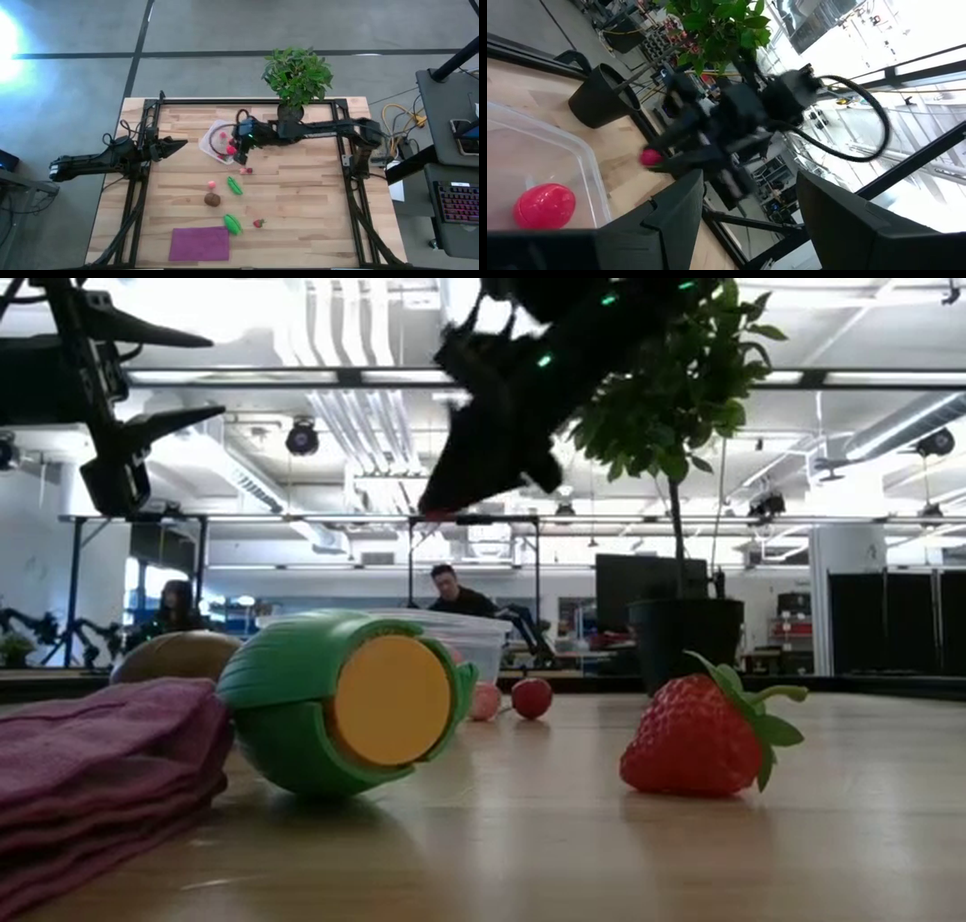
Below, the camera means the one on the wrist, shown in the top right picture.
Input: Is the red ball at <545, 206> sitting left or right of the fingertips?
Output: left
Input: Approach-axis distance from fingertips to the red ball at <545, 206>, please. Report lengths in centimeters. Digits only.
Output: 11.0
